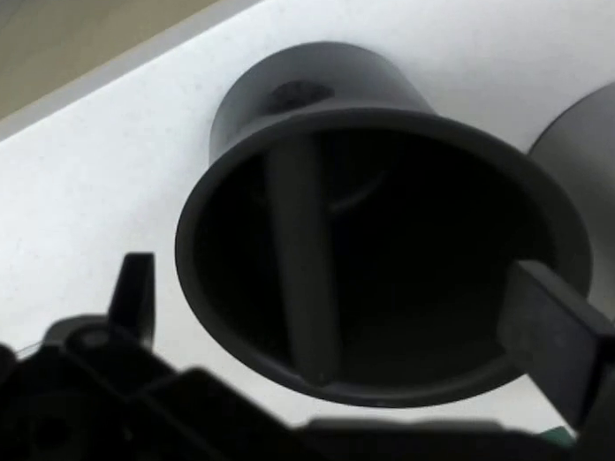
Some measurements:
Determine whether the surface at column 303, row 216 is positioned at a distance of less than 20 cm from the camera.
no
Is it the case that the surface at column 26, row 28 is closer to the camera than the surface at column 542, row 77?
no
Report the depth value at the surface at column 190, row 124. [cm]
40.0
Range to the surface at column 49, row 47? [cm]
56.5
How far is the surface at column 157, row 161 from me, looking through this camera? [cm]
41.1
How far does the camera sit from the surface at column 124, row 80? [cm]
37.6
Tell me how far it is between the surface at column 157, row 161 and the surface at column 190, row 124. [cm]
3.4
